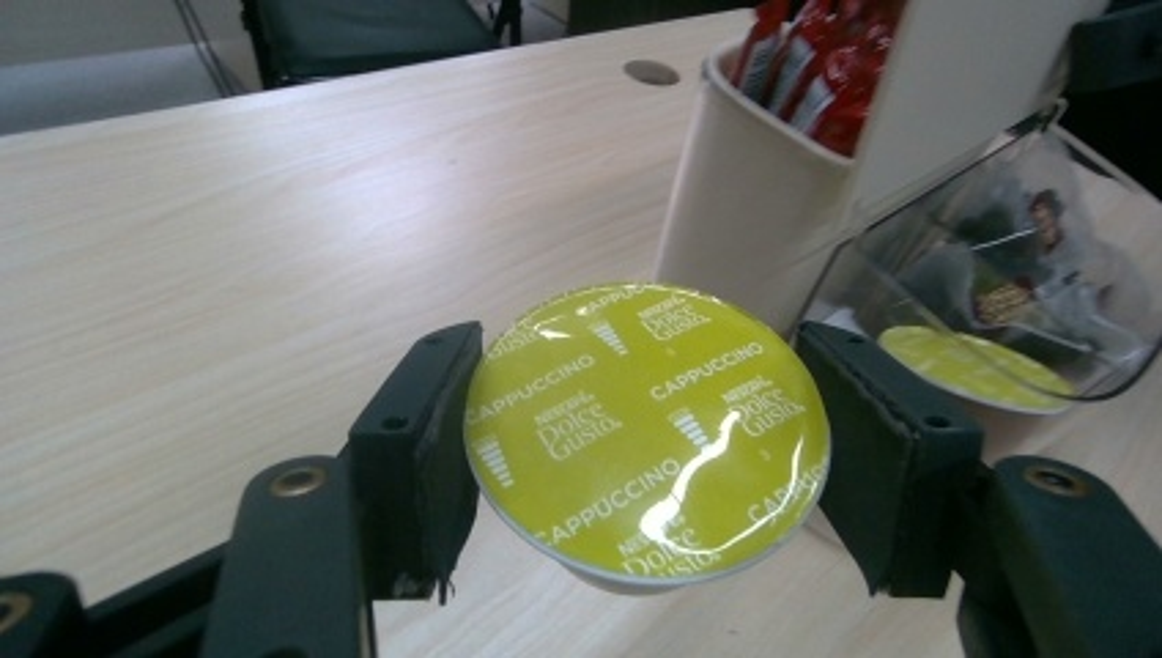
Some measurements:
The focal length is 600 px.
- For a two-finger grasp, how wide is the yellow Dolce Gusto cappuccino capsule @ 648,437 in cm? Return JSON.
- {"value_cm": 4.6}
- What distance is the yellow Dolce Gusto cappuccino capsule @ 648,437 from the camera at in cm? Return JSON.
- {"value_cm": 7.3}
